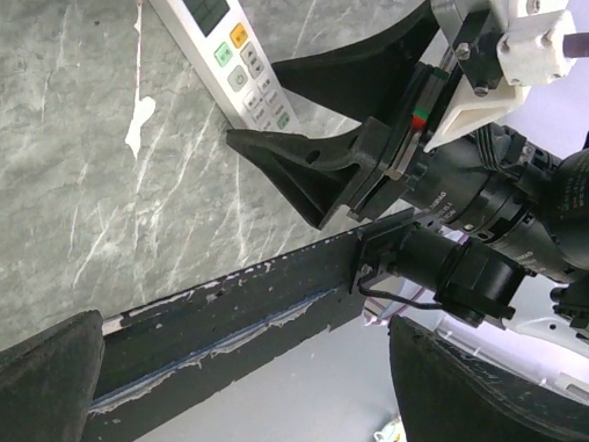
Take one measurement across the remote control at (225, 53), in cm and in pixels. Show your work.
Real size ≈ 3.9 cm
Endpoints: (197, 72), (254, 34)
Size in the image = √((254 − 197)² + (72 − 34)²) = 69 px
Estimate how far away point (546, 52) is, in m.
0.176
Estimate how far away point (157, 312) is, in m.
0.345
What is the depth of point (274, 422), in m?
0.561
